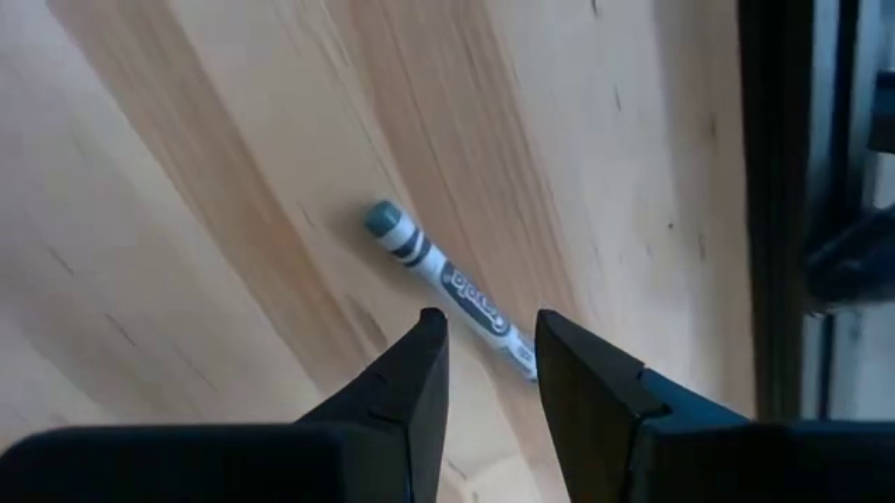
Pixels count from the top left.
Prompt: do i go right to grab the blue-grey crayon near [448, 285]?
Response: No

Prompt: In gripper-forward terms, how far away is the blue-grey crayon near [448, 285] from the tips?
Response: About 1.1cm

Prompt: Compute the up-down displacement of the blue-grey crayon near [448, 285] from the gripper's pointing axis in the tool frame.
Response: Up by 0.6cm

